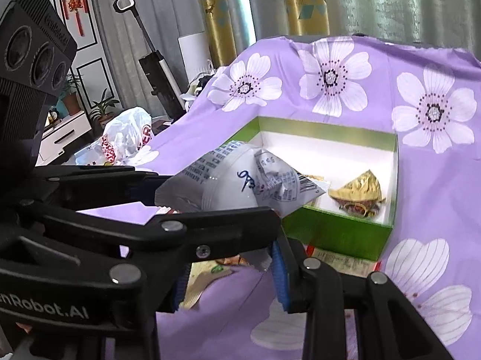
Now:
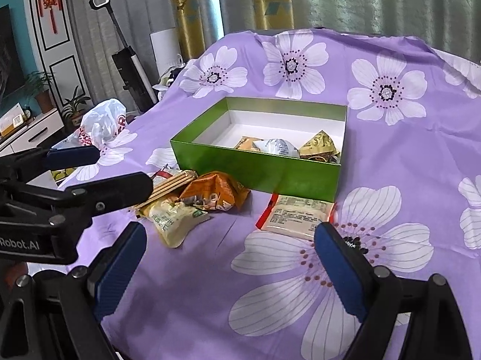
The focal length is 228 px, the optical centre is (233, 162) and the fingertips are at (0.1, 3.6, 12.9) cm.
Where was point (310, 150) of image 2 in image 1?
[350, 195]
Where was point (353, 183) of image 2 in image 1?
[400, 232]
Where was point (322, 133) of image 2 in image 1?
[368, 174]
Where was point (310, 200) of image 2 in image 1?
[351, 259]
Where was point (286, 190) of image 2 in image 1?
[323, 242]
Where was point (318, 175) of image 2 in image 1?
[363, 230]
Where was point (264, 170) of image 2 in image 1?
[300, 220]
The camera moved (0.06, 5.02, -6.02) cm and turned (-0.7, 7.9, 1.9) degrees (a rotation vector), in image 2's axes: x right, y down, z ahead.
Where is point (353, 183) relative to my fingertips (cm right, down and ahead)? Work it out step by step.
In image 1: (400, 232)
Lens distortion: too large to triangulate
Depth ≈ 31.5 cm
Right of the camera ≈ 18.5 cm
Down from the camera ≈ 3.2 cm
Offset = (right, down, depth) - fingertips = (18.5, 3.2, 31.5) - (0.1, 3.6, 12.9) = (18.4, -0.4, 18.6) cm
Between the fingers? no
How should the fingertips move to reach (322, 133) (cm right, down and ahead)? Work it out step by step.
In image 1: (368, 174)
Lens distortion: large, but it mostly cancels out here
Without the rotation = (368, 174) rotated by (0.7, -7.9, -1.9) degrees = (329, 167)
Parallax in y = 167 - 133 = 34 px
Pixels from centre = 167 - 162 = 5 px
Depth = (focal length · move down - pixels from centre · move ahead) / parallax = (228 · 5.02 - 5 · (-6.02)) / 34 = (1144.56 - (-30.1)) / 34 = 1174.66 / 34 = 34.5 cm
Right of the camera ≈ 14.3 cm
Down from the camera ≈ -4.6 cm
Offset = (right, down, depth) - fingertips = (14.3, -4.6, 34.5) - (0.1, 3.6, 12.9) = (14.2, -8.2, 21.6) cm
Between the fingers? no
